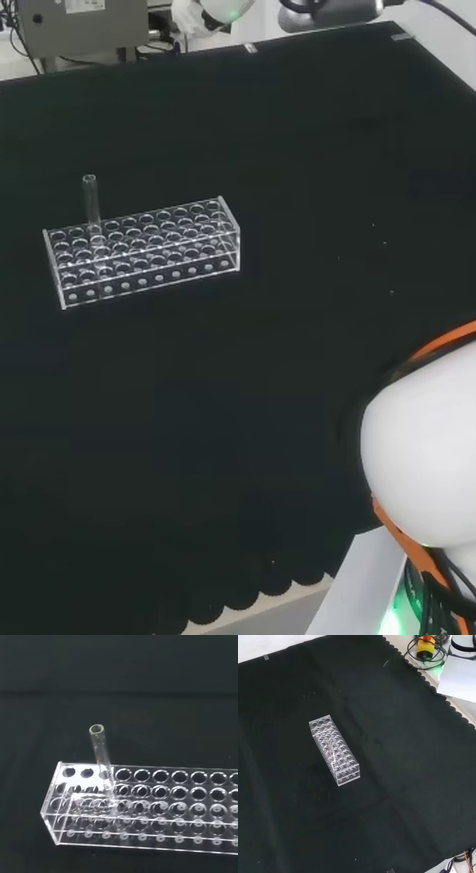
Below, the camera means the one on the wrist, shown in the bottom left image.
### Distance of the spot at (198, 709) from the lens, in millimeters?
688 mm

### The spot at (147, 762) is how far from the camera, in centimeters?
62.4 cm

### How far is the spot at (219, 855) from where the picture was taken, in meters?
0.508 m

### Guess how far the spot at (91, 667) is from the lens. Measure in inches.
31.7 in

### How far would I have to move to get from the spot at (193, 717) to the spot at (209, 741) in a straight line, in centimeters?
6.2 cm

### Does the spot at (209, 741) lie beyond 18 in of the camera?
Yes

